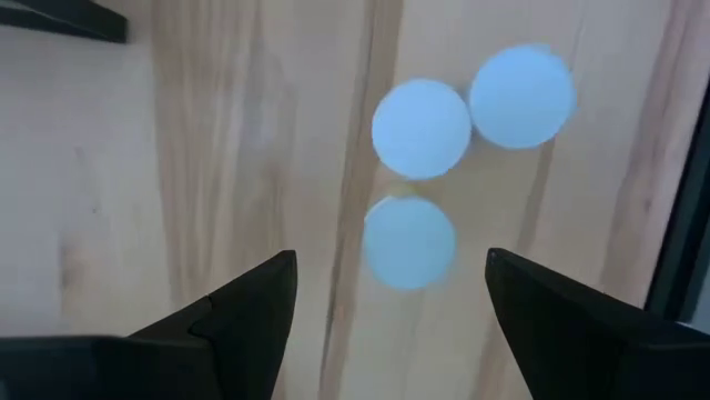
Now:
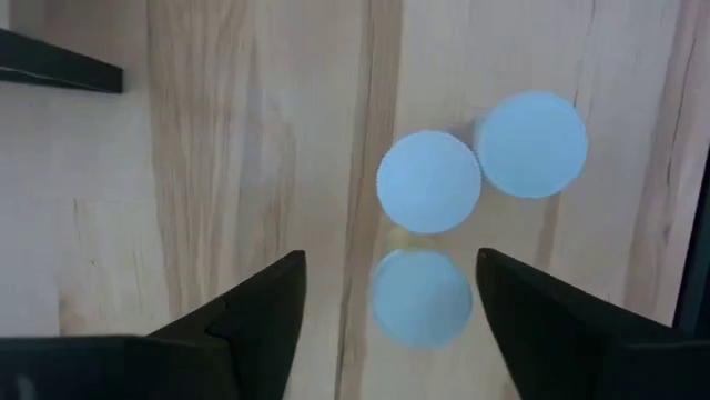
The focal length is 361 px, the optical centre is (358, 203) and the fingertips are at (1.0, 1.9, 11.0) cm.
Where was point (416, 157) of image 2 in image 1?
[410, 103]
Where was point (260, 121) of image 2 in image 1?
[261, 77]
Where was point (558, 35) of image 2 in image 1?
out of view
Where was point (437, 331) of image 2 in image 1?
[425, 274]
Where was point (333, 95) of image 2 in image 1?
[334, 51]
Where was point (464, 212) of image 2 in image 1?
[453, 159]
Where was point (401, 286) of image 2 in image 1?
[392, 230]
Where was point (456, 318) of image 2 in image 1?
[443, 262]
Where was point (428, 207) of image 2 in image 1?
[420, 152]
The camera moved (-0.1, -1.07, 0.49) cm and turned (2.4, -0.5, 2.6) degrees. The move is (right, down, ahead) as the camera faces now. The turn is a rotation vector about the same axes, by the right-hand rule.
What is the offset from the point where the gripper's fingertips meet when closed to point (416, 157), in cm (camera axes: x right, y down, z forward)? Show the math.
Match in image 1: (410, 103)
Lens distortion: small
Corrected for the turn = (410, 103) rotated by (-2.4, 0.5, -2.6) degrees = (408, 117)
Disparity in y = 117 − 157 = -40 px
Pixels from centre = 117 − 203 = -86 px
Depth = (focal length × move down − pixels from centre × move ahead) / disparity = (361 × (-1.07) − (-86) × 0.49) / (-40) = (-386.27 − (-42.14)) / (-40) = -344.13 / (-40) = 8.6 cm
Right of the camera = (x − centre x) × depth / focal length = (416 − 358) × 8.6 / 361 = 1.4 cm
Down from the camera = (y − centre y) × depth / focal length = (157 − 203) × 8.6 / 361 = -1.1 cm
Offset = (right, down, depth) − fingertips = (1.4, -1.1, 8.6) − (1.0, 1.9, 11.0) = (0.4, -3.0, -2.4) cm
Between the fingers? no
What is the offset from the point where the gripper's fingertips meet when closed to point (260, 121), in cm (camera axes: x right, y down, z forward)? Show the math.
Match in image 1: (261, 77)
Lens distortion: small
Corrected for the turn = (261, 77) rotated by (-2.4, 0.5, -2.6) degrees = (260, 98)
Disparity in y = 98 − 121 = -23 px
Pixels from centre = 98 − 203 = -105 px
Depth = (focal length × move down − pixels from centre × move ahead) / disparity = (361 × (-1.07) − (-105) × 0.49) / (-23) = (-386.27 − (-51.45)) / (-23) = -334.82 / (-23) = 14.6 cm
Right of the camera = (x − centre x) × depth / focal length = (260 − 358) × 14.6 / 361 = -4.0 cm
Down from the camera = (y − centre y) × depth / focal length = (121 − 203) × 14.6 / 361 = -3.3 cm
Offset = (right, down, depth) − fingertips = (-4.0, -3.3, 14.6) − (1.0, 1.9, 11.0) = (-5.0, -5.2, 3.6) cm
Between the fingers? no
